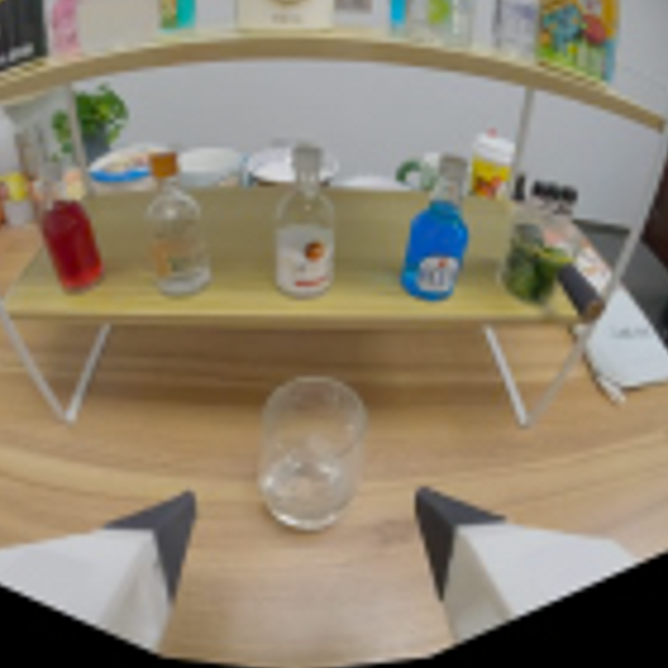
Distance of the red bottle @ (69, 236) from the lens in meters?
About 0.238m.
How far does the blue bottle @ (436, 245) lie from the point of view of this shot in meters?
About 0.259m.
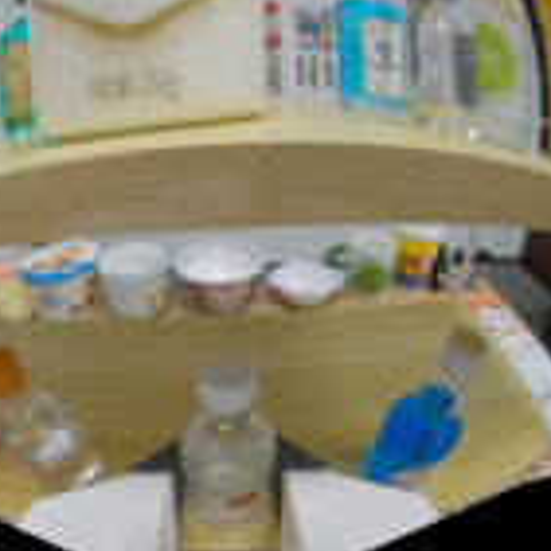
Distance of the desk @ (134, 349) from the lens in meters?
About 0.244m.
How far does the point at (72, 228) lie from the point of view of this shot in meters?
About 0.038m.
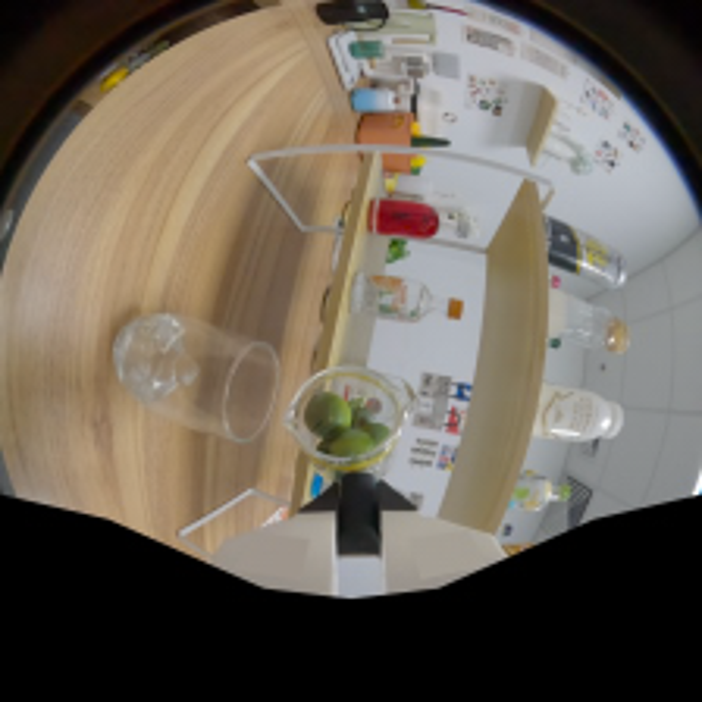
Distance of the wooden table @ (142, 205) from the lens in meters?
About 0.146m.
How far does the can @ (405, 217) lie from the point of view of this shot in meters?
About 0.232m.
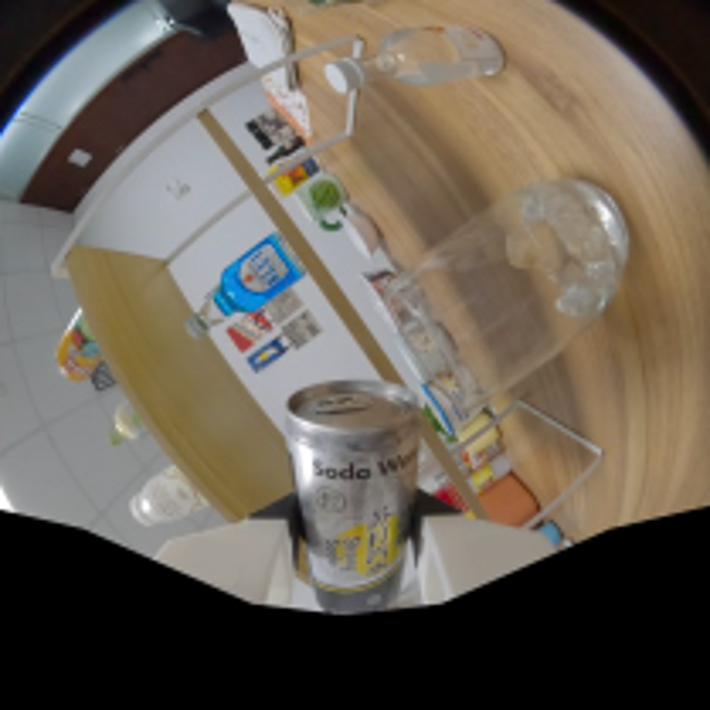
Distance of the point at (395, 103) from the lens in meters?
About 0.198m.
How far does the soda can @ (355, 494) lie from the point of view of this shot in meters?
About 0.091m.
